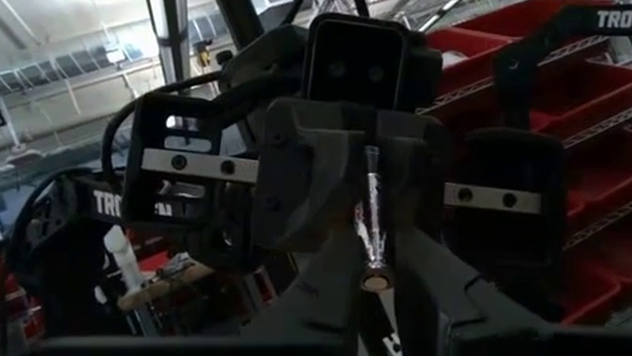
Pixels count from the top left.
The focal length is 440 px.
Along the camera's viewing axis, the surface at (279, 85) is 253 millimetres out.
The depth of the surface at (260, 161) is 166 millimetres.
The camera sees the surface at (310, 61) at a depth of 212 millimetres.
The distance of the surface at (207, 293) from the surface at (184, 196) is about 3520 millimetres.
The distance from the surface at (248, 4) to the surface at (260, 161) is 457 millimetres.
As for the surface at (248, 4) and the surface at (207, 293), the farther away is the surface at (207, 293).
The scene depth at the surface at (519, 206) is 189 millimetres.
